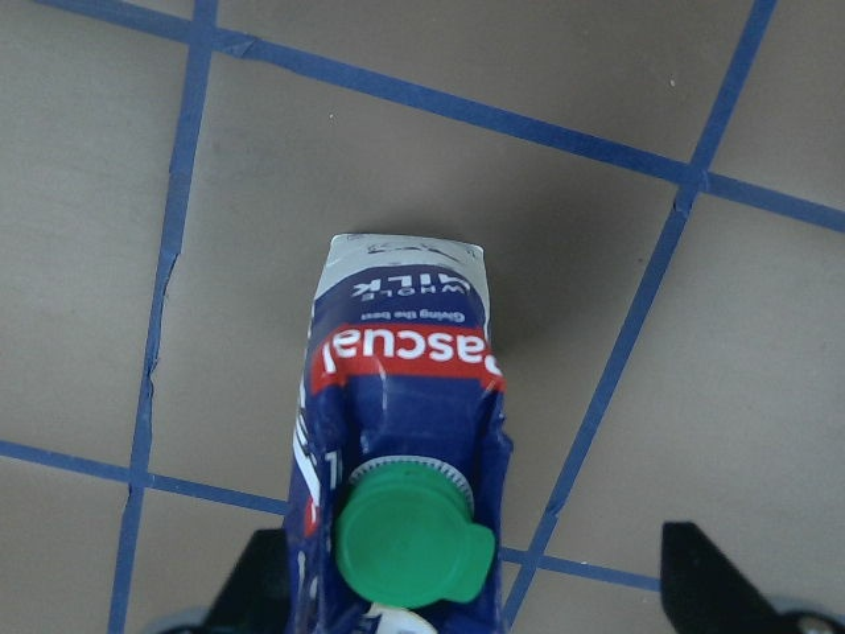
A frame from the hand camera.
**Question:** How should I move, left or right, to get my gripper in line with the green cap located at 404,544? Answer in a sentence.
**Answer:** The green cap located at 404,544 lies to the gripper's left.

